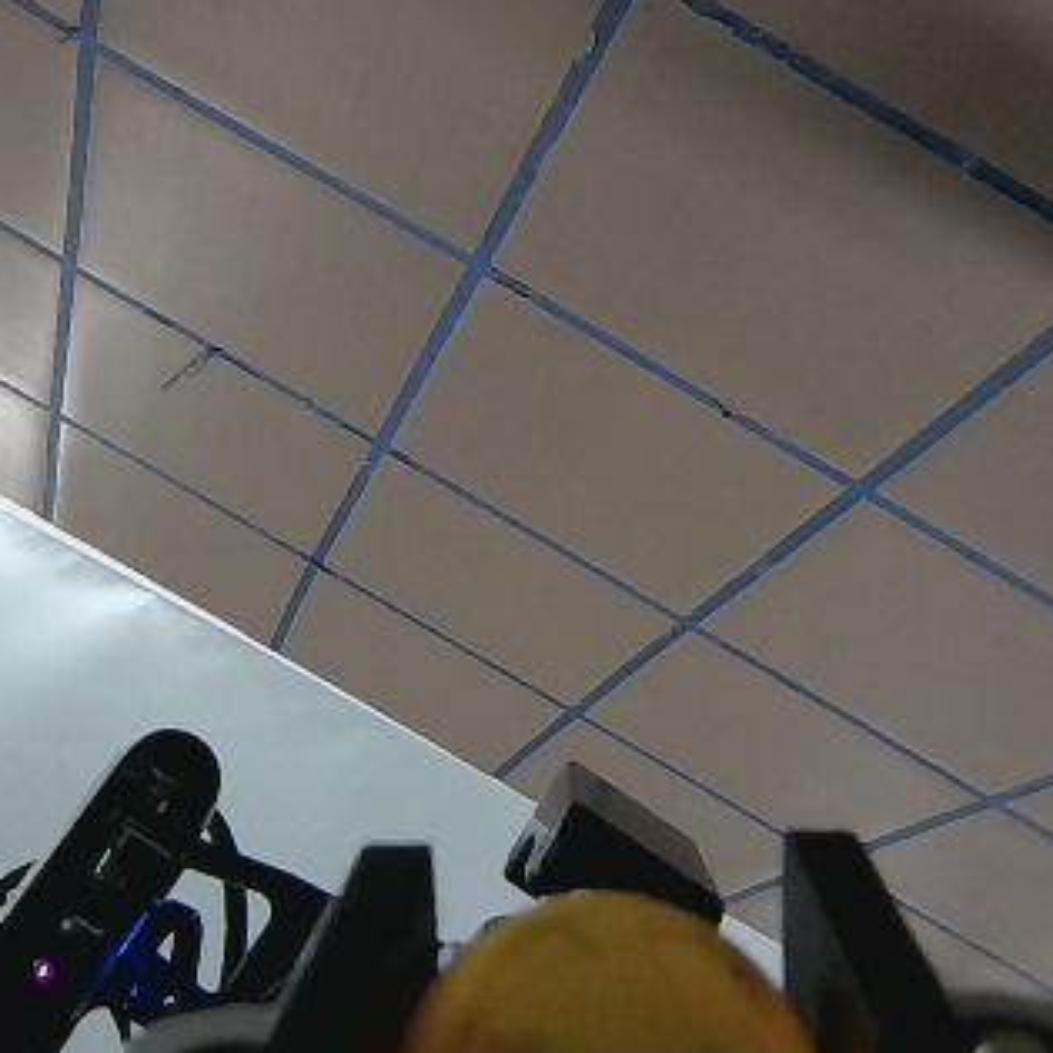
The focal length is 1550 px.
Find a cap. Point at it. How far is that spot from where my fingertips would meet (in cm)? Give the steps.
Where the fingertips would meet: at (599, 927), depth ≈ 16.0 cm
Cap: at (613, 1051), depth ≈ 12.3 cm
Ahead = object depth - fingertip depth = 12.3 - 16.0 = -3.7 cm
Right of the fingertips ≈ -0.2 cm
Down from the fingertips ≈ -0.3 cm
Total distance = √(ahead² + right² + down²) = √((-3.7)² + (-0.2)² + (-0.3)²) = 3.7 cm
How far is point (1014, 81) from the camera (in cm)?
59.1
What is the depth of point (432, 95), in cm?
74.4
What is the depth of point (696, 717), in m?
1.160
